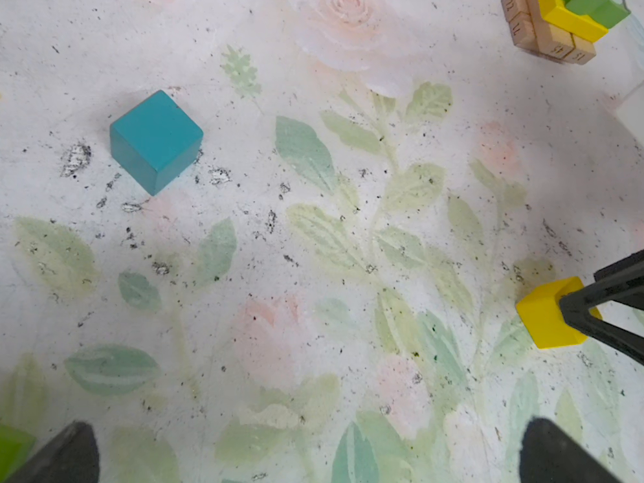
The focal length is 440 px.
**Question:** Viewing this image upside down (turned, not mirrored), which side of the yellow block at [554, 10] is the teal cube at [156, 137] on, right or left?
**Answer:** right

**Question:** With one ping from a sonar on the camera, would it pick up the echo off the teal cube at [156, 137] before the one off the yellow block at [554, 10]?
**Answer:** yes

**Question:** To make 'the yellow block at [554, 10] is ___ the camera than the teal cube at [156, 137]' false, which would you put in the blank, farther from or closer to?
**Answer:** closer to

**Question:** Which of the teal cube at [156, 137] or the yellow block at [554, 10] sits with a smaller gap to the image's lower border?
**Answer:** the teal cube

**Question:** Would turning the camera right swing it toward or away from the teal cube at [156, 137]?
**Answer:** away from

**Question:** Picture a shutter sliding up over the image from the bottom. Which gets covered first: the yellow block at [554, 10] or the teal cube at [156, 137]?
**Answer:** the teal cube

